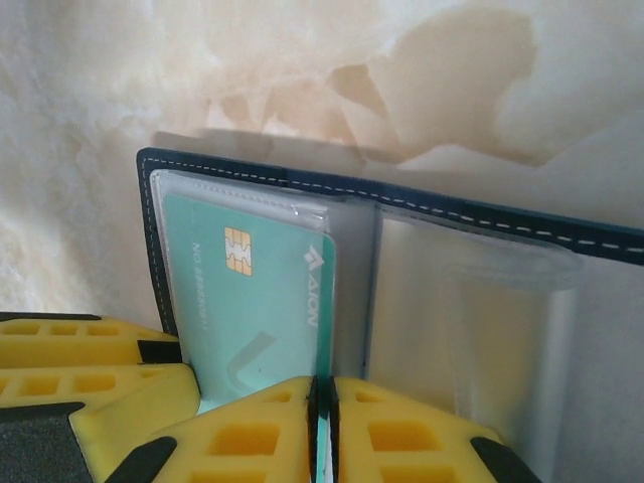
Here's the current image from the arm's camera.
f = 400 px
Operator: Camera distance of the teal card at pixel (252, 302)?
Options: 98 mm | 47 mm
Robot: 98 mm
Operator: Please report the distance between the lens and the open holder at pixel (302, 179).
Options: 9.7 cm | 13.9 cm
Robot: 9.7 cm
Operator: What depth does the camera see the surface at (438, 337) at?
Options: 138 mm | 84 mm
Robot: 84 mm
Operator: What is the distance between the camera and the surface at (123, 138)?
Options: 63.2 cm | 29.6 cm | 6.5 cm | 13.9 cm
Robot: 13.9 cm
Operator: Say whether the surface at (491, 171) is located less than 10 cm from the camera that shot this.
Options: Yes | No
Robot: Yes
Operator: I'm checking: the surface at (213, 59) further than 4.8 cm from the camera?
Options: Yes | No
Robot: Yes
